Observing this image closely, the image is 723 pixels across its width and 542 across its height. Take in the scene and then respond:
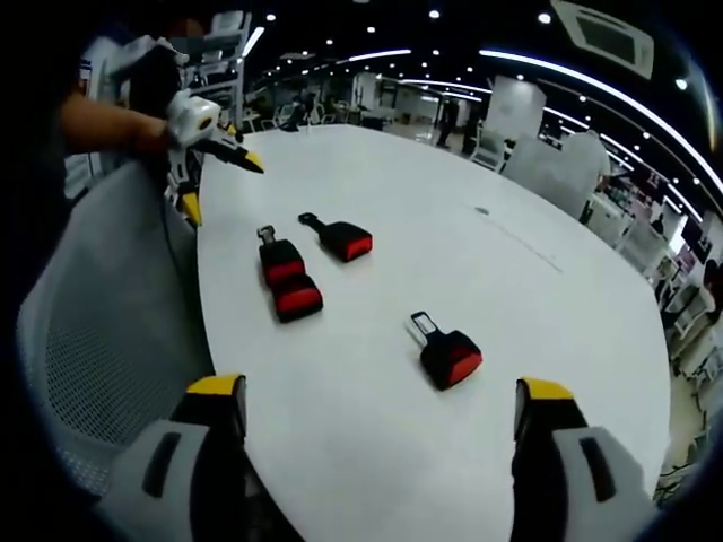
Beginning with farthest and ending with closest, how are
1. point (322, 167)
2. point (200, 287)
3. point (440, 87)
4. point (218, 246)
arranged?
point (440, 87)
point (322, 167)
point (218, 246)
point (200, 287)

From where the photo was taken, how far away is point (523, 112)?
345.0cm

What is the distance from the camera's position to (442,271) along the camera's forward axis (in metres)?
0.338

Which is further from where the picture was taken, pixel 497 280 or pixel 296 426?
pixel 497 280

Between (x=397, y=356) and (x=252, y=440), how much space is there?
159 mm

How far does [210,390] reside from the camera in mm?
66

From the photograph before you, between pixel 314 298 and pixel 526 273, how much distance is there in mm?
362

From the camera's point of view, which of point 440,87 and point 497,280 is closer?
point 497,280

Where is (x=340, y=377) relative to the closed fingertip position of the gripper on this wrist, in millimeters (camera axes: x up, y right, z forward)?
(-31, -30, 79)

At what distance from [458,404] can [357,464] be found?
0.107 metres

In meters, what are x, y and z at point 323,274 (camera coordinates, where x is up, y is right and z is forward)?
(0.002, -0.058, 0.306)

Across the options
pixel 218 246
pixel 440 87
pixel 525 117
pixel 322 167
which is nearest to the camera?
pixel 218 246

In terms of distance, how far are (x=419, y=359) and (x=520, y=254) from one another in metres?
0.337

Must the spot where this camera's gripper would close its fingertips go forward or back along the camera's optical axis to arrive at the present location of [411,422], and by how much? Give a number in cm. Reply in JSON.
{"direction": "forward", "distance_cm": 5.1}

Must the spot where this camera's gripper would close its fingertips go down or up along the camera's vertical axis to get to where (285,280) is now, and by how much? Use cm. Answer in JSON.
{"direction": "up", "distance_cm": 5.7}

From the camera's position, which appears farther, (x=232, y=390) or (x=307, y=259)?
(x=307, y=259)

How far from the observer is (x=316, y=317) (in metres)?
0.253

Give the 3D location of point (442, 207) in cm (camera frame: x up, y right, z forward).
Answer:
(16.1, 17.0, 52.0)

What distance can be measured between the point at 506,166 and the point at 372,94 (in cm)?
543.9

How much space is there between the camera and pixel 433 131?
14.950 feet

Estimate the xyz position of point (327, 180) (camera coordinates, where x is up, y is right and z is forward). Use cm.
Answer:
(25.0, -10.8, 57.8)

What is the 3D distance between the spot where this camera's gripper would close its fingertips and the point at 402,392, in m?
0.090

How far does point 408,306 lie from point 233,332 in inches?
7.96

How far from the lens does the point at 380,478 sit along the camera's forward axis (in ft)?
0.450

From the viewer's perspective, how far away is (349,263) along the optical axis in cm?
32.8

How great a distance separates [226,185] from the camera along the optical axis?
0.529 meters

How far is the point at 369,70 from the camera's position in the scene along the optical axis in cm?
431.2
